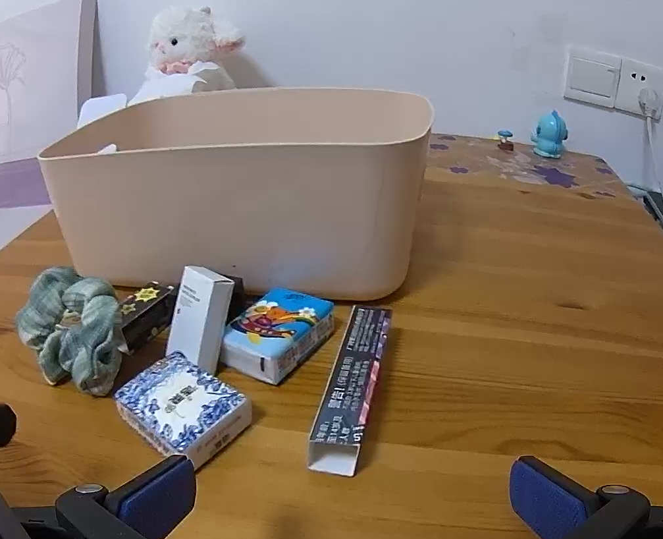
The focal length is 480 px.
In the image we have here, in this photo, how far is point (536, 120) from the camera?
2.361 ft

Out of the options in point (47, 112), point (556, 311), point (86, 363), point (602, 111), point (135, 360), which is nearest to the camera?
point (86, 363)

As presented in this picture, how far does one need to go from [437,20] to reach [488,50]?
0.089 m

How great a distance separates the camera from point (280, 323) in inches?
11.62

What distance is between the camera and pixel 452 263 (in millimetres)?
400

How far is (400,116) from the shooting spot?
1.466 feet

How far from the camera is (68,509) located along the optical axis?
7.4 cm

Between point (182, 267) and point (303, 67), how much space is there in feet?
1.719

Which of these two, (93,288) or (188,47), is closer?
(93,288)

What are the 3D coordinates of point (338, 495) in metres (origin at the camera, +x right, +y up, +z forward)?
(0.003, -0.105, 0.214)

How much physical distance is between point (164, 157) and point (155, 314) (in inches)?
4.18

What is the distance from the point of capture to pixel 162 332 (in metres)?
0.330

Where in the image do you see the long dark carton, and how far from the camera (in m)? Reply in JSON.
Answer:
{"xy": [353, 385], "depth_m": 0.245}

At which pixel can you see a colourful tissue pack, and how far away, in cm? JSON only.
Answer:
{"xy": [278, 336], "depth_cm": 28.4}

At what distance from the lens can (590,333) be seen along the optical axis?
0.316m

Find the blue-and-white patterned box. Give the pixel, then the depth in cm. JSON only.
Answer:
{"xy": [184, 403], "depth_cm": 23.7}

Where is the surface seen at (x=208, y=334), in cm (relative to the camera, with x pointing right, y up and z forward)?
(-7.1, -3.6, 27.8)

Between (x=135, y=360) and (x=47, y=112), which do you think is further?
(x=47, y=112)

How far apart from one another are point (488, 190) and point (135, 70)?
65.0 centimetres

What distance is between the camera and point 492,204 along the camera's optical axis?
1.675 ft
